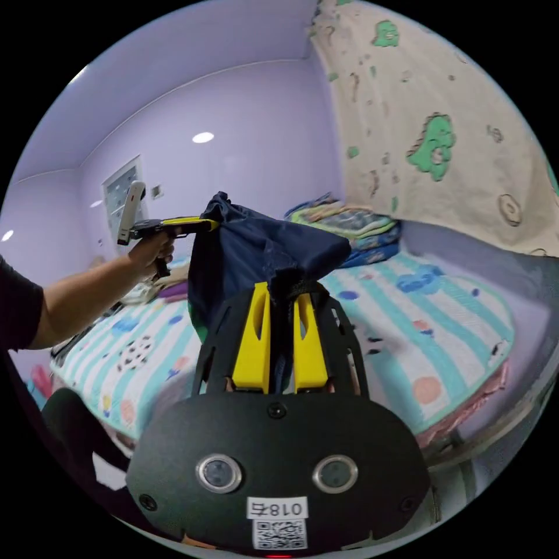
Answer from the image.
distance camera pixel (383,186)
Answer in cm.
72.2 cm.
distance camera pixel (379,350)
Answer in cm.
38.4 cm.
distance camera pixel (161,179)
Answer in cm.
154.2 cm.
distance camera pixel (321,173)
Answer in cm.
164.4 cm.
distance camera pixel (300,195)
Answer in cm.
175.9 cm.
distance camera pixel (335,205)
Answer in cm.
143.9 cm.
